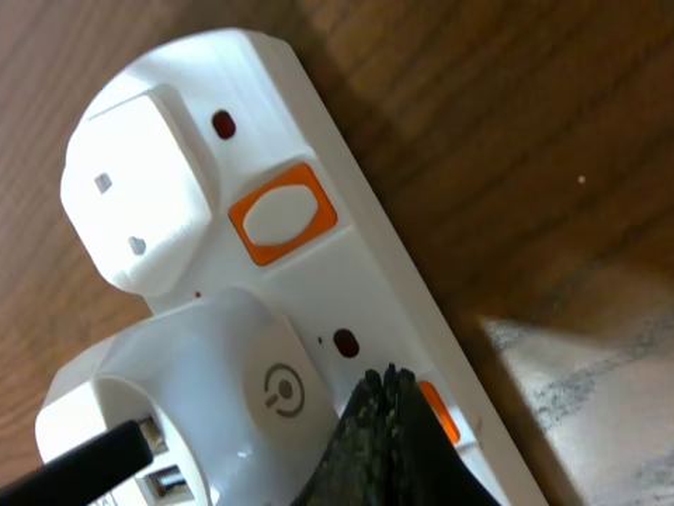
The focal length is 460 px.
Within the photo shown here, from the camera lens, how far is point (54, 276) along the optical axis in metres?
0.193

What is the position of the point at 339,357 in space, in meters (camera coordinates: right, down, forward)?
(0.001, 0.023, 0.100)

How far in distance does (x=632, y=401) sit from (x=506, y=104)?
0.070 metres

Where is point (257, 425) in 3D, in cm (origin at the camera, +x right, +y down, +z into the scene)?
(-1.3, 2.8, 7.4)

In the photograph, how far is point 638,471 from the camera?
0.097 m

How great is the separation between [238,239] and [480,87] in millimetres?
63

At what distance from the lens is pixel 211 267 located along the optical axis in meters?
0.110

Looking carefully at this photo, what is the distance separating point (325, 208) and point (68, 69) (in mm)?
117

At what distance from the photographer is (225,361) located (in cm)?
7.7

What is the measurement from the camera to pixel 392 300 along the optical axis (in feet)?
0.321

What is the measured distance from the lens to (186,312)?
84mm

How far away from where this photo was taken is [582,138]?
0.288ft

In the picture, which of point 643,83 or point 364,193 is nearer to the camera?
point 643,83

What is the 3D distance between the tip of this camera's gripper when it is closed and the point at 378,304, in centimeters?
2.4

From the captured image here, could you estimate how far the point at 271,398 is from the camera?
0.257 feet

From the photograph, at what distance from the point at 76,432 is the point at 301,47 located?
98mm

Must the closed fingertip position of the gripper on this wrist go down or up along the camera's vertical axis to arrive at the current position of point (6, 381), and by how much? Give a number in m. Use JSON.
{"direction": "down", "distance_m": 0.030}

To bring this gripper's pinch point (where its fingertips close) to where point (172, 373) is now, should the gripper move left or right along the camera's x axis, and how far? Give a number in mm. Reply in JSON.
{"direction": "left", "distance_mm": 34}

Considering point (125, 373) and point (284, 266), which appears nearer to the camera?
point (125, 373)

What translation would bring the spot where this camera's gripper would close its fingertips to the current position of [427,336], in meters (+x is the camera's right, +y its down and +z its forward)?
(0.014, -0.016, 0.006)

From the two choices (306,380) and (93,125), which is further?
(93,125)

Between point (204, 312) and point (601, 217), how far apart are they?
80mm

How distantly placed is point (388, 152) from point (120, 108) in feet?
0.205

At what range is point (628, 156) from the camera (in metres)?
0.085

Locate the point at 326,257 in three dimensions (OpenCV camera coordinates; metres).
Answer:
(-0.002, 0.001, 0.100)
